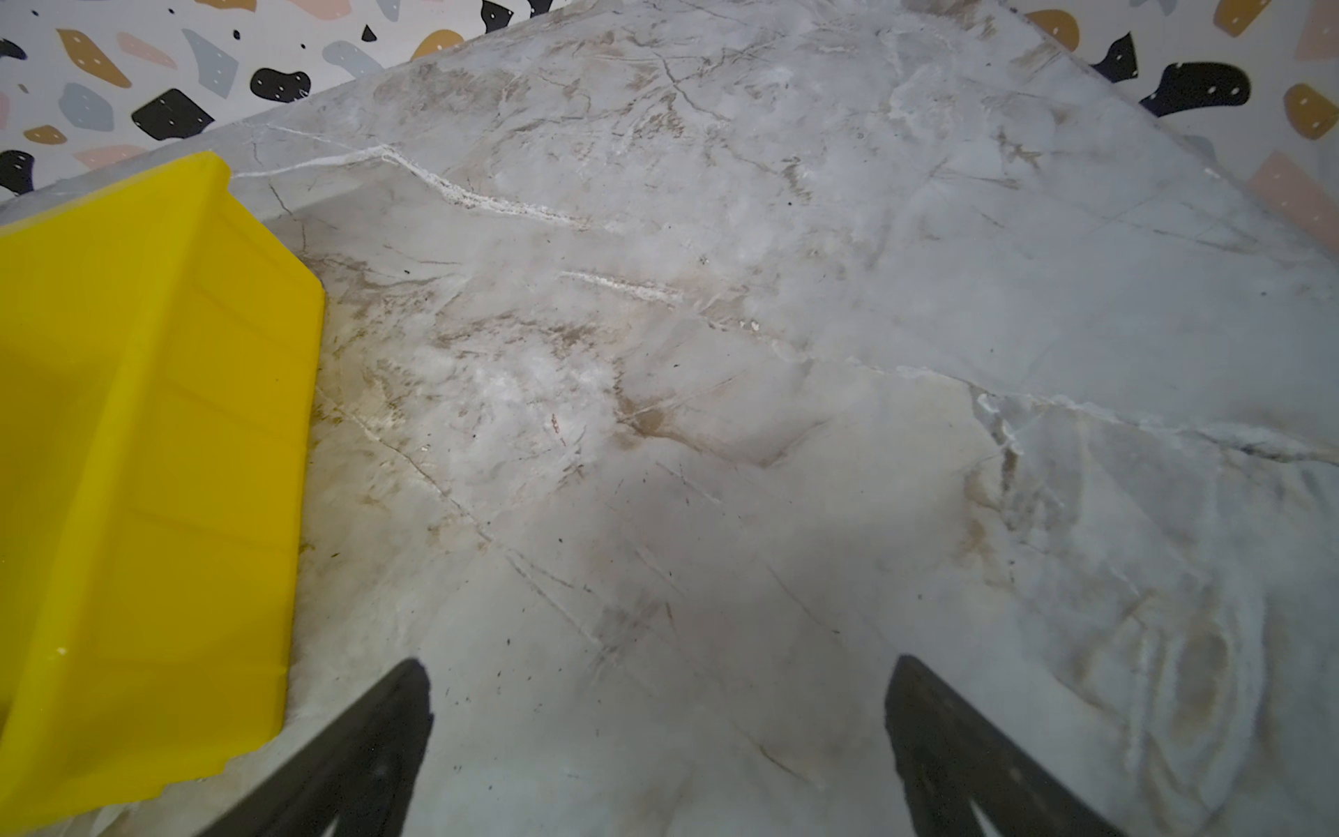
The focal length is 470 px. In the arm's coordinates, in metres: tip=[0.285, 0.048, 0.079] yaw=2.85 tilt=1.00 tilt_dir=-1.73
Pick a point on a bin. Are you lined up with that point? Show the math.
Bin: pixel (145, 434)
Where the gripper would land if lowered vertically: (696, 688)
Offset right in the image ≈ -0.164 m
Offset up in the image ≈ 0.067 m
Image right, in the arm's axes = (cos(yaw), sin(yaw)) = (cos(2.85), sin(2.85)) = (-0.958, 0.287)
Image up, in the arm's axes = (-sin(yaw), cos(yaw)) = (-0.287, -0.958)
Move = offset right × image right + offset up × image up = -0.164 × (-0.958, 0.287) + 0.067 × (-0.287, -0.958) = (0.138, -0.111) m
New position = tip + move = (0.285, 0.048) + (0.138, -0.111) = (0.423, -0.063) m
Length of the move = √(0.138² + (-0.111)²) = 0.177 m
Lined up (within 0.02 m)? 0.177 ≥ 0.02, so no
